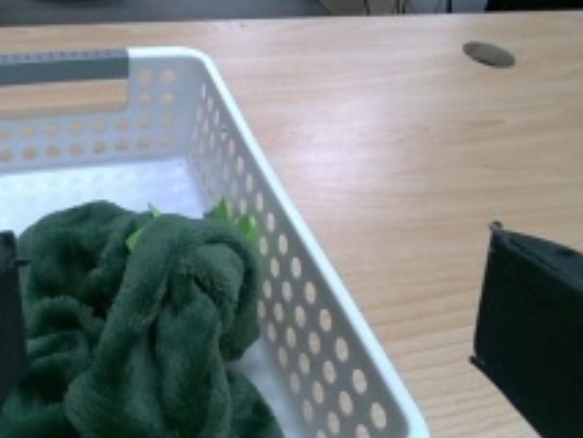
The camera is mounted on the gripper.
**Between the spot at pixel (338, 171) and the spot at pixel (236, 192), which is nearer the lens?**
spot at pixel (236, 192)

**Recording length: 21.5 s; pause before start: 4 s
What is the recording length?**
21.5 s

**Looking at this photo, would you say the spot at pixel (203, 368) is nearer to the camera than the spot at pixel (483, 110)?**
Yep

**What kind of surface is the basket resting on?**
It is resting on a light wood-grain tabletop.

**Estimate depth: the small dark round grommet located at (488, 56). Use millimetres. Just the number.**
598

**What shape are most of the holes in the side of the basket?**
The holes are round or oval.

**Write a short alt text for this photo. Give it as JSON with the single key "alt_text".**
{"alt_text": "A crumpled dark green plush cloth in a white perforated plastic basket on a wooden table, with black gripper jaws at the edges"}

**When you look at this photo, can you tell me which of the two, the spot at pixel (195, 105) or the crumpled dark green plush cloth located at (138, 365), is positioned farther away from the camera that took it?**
spot at pixel (195, 105)

